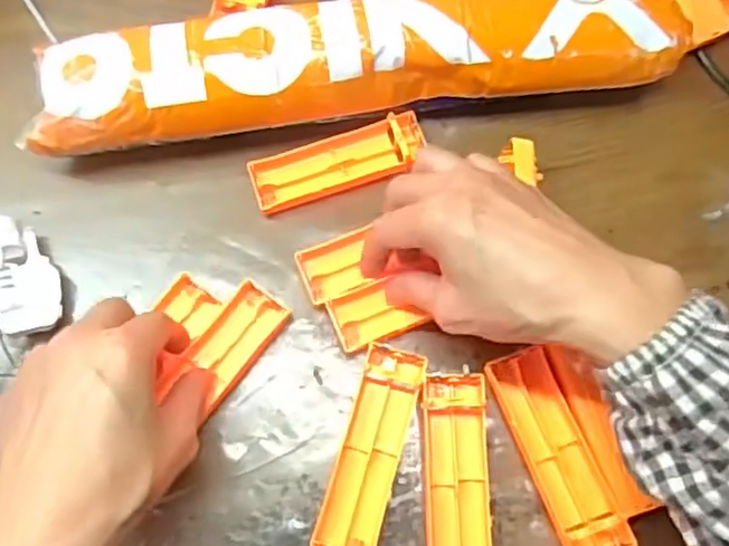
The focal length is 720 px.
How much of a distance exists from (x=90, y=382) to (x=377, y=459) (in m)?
0.162

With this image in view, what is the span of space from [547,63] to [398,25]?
0.091 metres

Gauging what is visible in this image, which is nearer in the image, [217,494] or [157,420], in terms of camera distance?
[157,420]

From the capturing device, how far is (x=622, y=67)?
42.7 cm

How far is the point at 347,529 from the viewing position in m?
0.381

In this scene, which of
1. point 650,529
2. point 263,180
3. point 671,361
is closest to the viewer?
point 671,361

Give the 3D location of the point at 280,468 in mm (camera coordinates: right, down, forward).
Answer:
(-46, 106, 398)

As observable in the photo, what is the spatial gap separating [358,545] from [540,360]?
13.8cm

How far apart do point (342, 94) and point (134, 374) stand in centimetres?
20.0

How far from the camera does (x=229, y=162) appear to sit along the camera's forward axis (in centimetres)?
45.4

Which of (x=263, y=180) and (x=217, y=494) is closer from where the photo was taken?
(x=217, y=494)

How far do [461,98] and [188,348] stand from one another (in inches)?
8.73

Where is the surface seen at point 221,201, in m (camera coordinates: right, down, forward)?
(-0.090, -0.045, 0.445)

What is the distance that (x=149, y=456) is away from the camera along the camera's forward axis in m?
0.304

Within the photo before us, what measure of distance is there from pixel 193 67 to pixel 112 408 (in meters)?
0.197

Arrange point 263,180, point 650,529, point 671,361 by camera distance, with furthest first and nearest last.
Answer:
point 263,180, point 650,529, point 671,361

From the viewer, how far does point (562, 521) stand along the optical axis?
15.33 inches

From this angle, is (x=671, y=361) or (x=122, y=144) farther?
(x=122, y=144)

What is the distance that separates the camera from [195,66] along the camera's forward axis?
1.297 feet

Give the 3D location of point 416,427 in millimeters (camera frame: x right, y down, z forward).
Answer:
(28, 85, 406)

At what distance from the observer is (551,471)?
397mm

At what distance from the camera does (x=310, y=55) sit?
1.308ft

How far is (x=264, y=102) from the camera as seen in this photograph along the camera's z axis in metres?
0.405
